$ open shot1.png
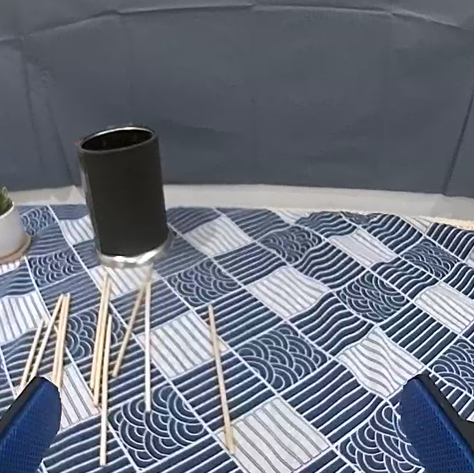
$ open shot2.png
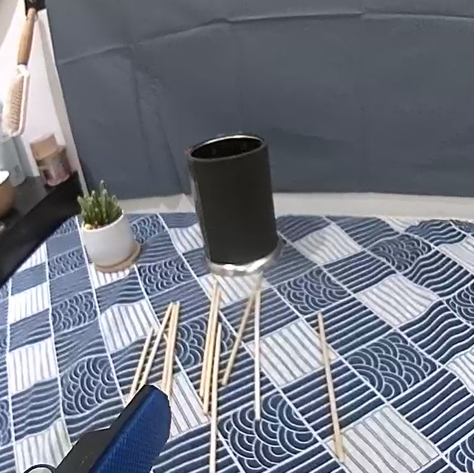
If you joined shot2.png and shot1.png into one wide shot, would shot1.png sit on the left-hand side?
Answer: no
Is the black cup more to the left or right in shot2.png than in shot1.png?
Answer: right
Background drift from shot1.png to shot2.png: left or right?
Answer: right
